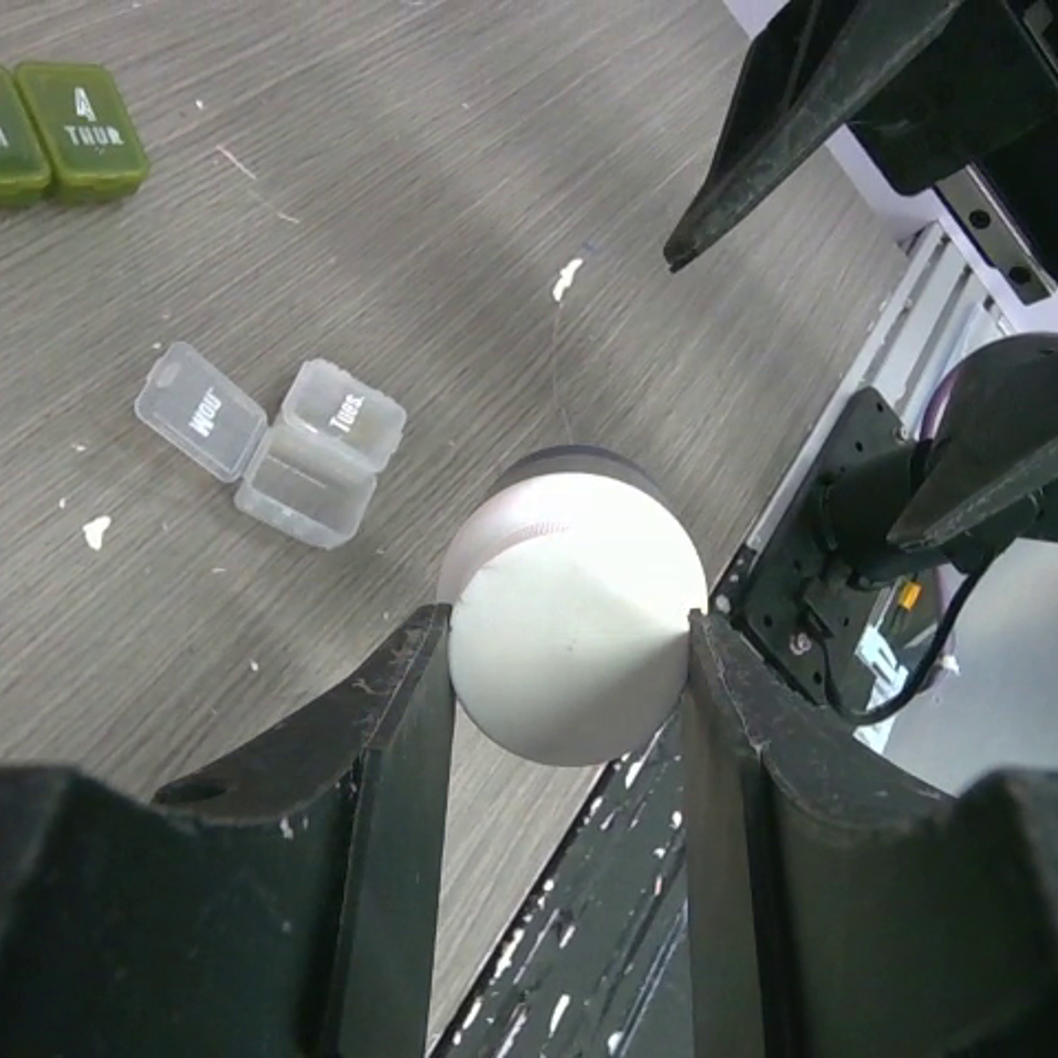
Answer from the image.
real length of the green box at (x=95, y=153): 1.7 inches.
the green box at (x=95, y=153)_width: 1.1 inches.
